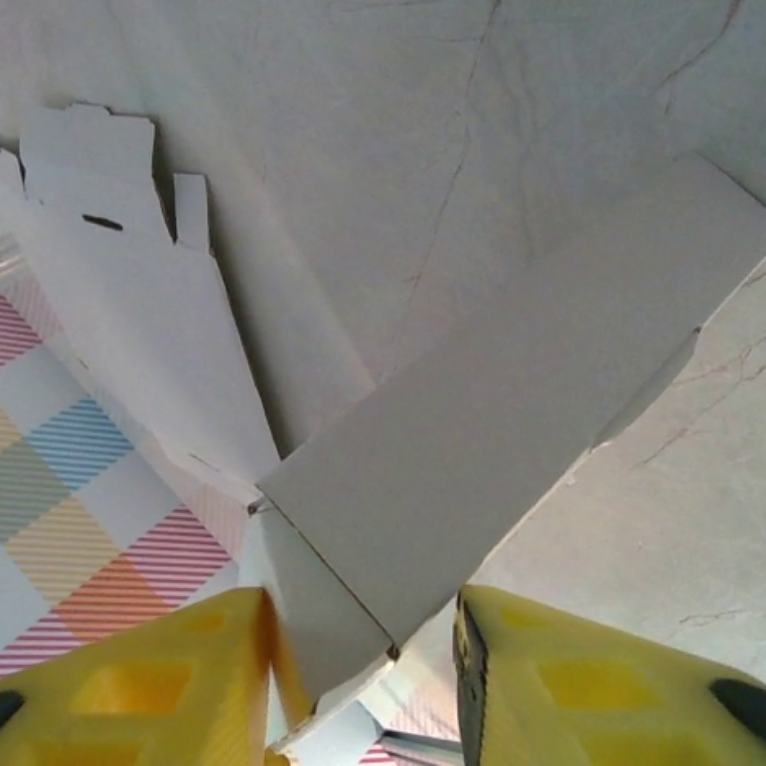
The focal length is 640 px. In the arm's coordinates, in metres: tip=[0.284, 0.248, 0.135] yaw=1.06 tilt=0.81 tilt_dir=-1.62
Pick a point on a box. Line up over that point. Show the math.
Box: at (523, 391)
Spot straight below the gripper: (362, 618)
Offset right in the image ≈ -0.002 m
Offset up in the image ≈ 0.015 m
Image right, in the arm's axes = (cos(yaw), sin(yaw)) = (cos(1.06), sin(1.06)) = (0.489, 0.872)
Image up, in the arm's axes = (-sin(yaw), cos(yaw)) = (-0.872, 0.489)
Move = offset right × image right + offset up × image up = -0.002 × (0.489, 0.872) + 0.015 × (-0.872, 0.489) = (-0.014, 0.006) m
Target = tip + move = (0.284, 0.248) + (-0.014, 0.006) = (0.270, 0.254) m
Distance to move = √((-0.014)² + 0.006²) = 0.015 m
Lined up before moving (within 0.02 m)? 0.015 < 0.02, so yes
